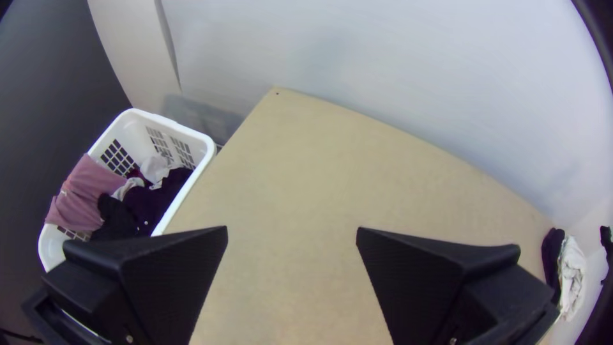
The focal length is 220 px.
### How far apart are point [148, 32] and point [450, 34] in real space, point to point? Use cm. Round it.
87 cm

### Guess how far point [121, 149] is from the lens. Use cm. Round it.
54 cm

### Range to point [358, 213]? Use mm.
371 mm

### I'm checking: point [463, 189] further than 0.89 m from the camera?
no

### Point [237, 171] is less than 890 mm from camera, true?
yes

